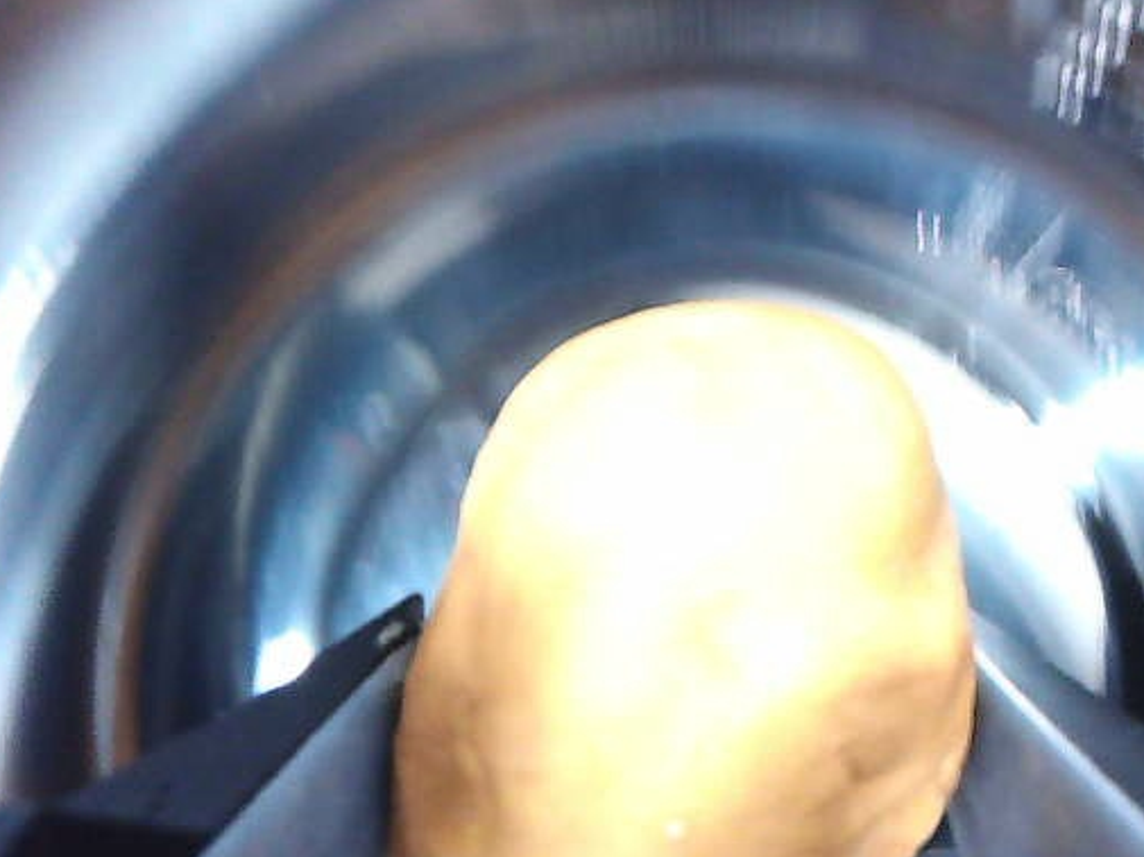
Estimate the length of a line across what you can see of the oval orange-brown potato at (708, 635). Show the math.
Physical size ≈ 5.4 cm
Opposite edges: (424, 635), (968, 635)
Size in the image = 968 − 424 = 544 px
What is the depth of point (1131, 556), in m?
0.17
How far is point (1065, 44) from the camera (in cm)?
12.8
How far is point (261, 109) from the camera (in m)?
0.15
